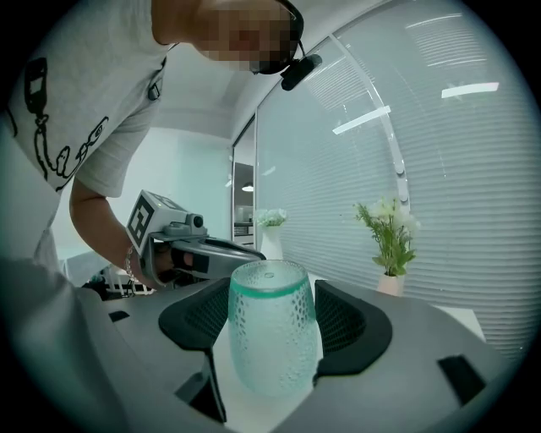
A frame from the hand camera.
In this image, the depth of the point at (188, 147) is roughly 173.8 centimetres.
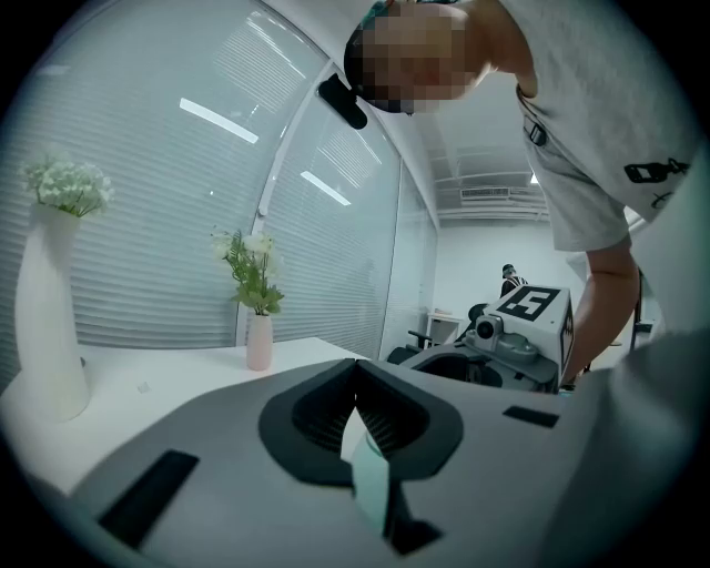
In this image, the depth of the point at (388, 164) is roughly 126.4 centimetres.
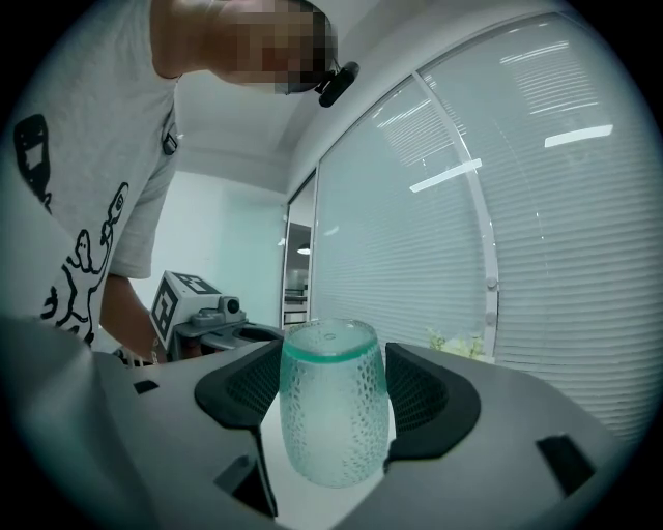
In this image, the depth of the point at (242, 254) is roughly 185.8 centimetres.
